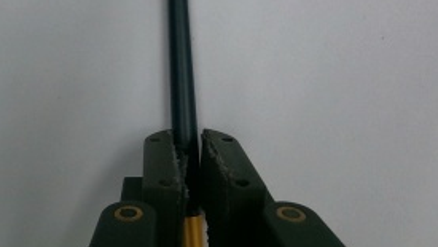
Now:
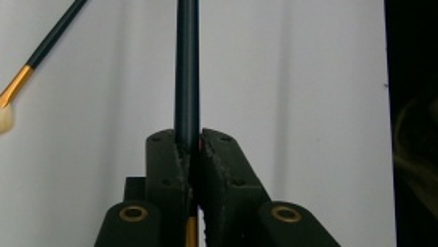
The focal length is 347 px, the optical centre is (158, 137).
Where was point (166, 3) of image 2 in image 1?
out of view
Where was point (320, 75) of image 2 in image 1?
out of view
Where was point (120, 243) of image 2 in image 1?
on the gripper
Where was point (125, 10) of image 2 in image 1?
out of view
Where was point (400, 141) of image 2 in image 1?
out of view
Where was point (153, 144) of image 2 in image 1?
on the gripper
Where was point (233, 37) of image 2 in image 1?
out of view
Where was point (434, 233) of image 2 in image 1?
out of view
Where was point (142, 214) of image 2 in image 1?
on the gripper
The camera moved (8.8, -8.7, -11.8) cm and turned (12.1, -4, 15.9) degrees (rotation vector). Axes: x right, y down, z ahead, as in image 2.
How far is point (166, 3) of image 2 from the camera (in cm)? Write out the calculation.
In image 1: out of view, so can't triangulate
Estimated depth ≈ 25.6 cm
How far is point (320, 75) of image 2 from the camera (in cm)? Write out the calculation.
In image 1: out of view, so can't triangulate
Estimated depth ≈ 23.3 cm
